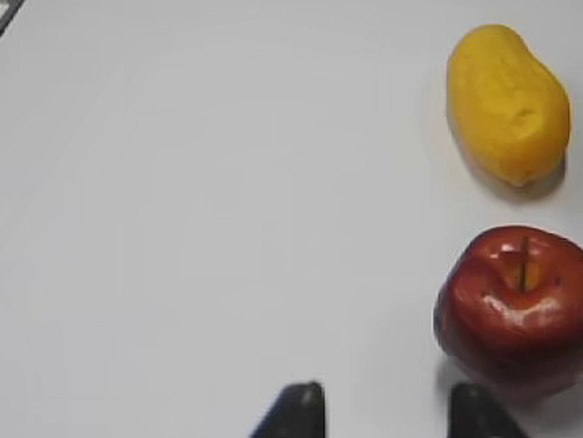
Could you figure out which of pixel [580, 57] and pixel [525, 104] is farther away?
pixel [580, 57]
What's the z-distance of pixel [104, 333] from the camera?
399 millimeters
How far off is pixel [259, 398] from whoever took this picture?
371 millimeters
